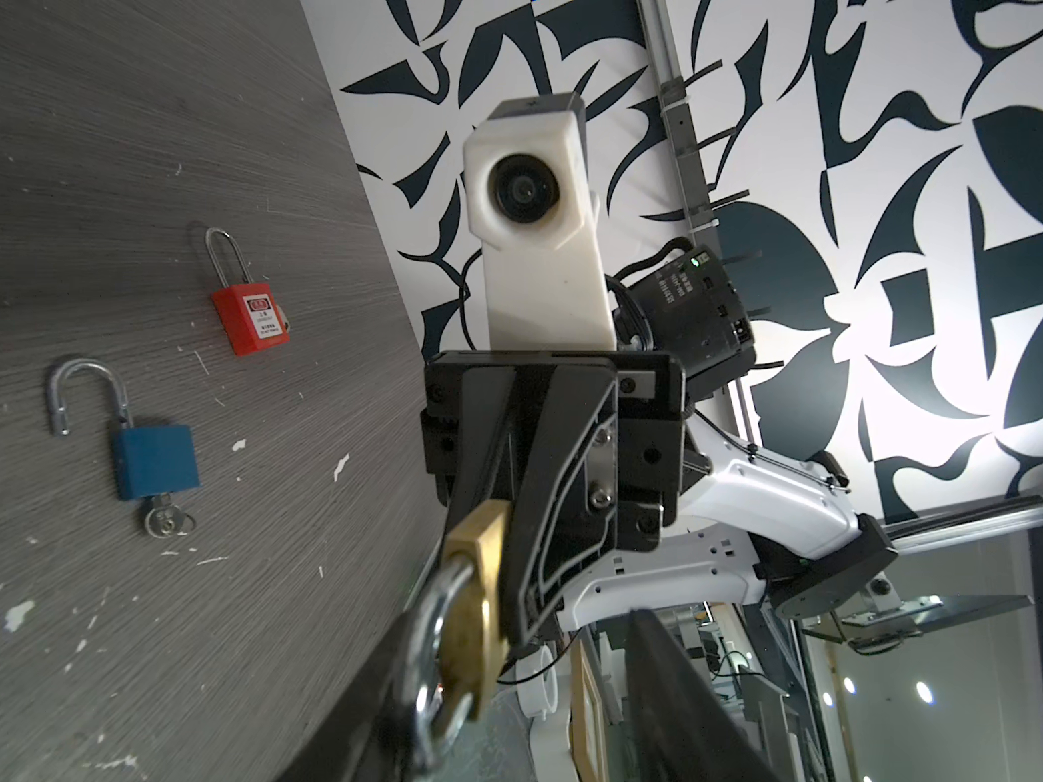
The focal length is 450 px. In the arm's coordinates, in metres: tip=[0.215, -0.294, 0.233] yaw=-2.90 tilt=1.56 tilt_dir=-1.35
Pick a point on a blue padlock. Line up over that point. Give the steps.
Blue padlock: pixel (157, 468)
Spot straight below the gripper: (516, 641)
Offset right in the picture ≈ -0.009 m
Offset up in the picture ≈ 0.134 m
Picture right, in the arm's axes = (cos(yaw), sin(yaw)) = (cos(-2.90), sin(-2.90)) = (-0.971, -0.239)
Picture up, in the arm's axes = (-sin(yaw), cos(yaw)) = (0.239, -0.971)
Move = offset right · picture right + offset up · picture up = -0.009 · (-0.971, -0.239) + 0.134 · (0.239, -0.971) = (0.041, -0.128) m
Target = tip + move = (0.215, -0.294) + (0.041, -0.128) = (0.256, -0.422) m
Length of the move = √(0.041² + (-0.128)²) = 0.134 m
Lined up already (within 0.02 m)? 0.134 ≥ 0.02, so no
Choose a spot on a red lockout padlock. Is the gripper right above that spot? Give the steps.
Red lockout padlock: pixel (255, 321)
Spot straight below the gripper: (516, 641)
Offset right in the picture ≈ -0.041 m
Offset up in the picture ≈ 0.252 m
Picture right, in the arm's axes = (cos(yaw), sin(yaw)) = (cos(-2.90), sin(-2.90)) = (-0.971, -0.239)
Picture up, in the arm's axes = (-sin(yaw), cos(yaw)) = (0.239, -0.971)
Move = offset right · picture right + offset up · picture up = -0.041 · (-0.971, -0.239) + 0.252 · (0.239, -0.971) = (0.100, -0.235) m
Target = tip + move = (0.215, -0.294) + (0.100, -0.235) = (0.315, -0.529) m
Length of the move = √(0.100² + (-0.235)²) = 0.255 m
Lined up (within 0.02 m)? 0.255 ≥ 0.02, so no
